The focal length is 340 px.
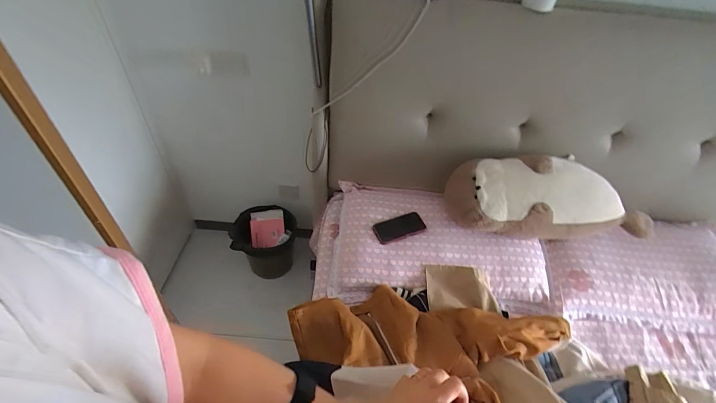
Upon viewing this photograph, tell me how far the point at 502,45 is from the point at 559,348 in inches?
33.45

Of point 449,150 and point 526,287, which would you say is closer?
point 526,287

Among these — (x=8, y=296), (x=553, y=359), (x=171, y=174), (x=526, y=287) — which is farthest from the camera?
(x=171, y=174)

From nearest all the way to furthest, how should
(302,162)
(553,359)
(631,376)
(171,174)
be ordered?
(631,376) < (553,359) < (302,162) < (171,174)

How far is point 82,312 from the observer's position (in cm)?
21.8

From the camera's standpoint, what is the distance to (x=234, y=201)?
61.13 inches

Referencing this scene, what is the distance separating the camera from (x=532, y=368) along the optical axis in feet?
2.692

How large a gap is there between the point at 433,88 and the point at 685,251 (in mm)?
952

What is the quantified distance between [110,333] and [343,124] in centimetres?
95.2

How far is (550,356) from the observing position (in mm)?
912

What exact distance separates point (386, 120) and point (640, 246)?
0.906 m

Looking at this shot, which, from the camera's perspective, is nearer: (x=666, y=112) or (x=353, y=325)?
(x=353, y=325)

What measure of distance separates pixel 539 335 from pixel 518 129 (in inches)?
23.12

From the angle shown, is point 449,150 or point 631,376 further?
point 449,150

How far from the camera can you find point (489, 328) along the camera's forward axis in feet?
2.880

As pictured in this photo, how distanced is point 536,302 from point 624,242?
0.380 metres

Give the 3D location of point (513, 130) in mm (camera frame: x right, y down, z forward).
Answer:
(476, -216, 1043)

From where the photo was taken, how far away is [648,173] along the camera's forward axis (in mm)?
1176

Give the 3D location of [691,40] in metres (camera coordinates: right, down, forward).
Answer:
(0.953, -0.460, 0.976)

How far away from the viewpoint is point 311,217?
1.540 m

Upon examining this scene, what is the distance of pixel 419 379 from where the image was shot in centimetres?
42.0

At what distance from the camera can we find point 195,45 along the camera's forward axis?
107.8 centimetres

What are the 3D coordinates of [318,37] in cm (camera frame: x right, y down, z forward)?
(-10.1, -42.4, 88.4)
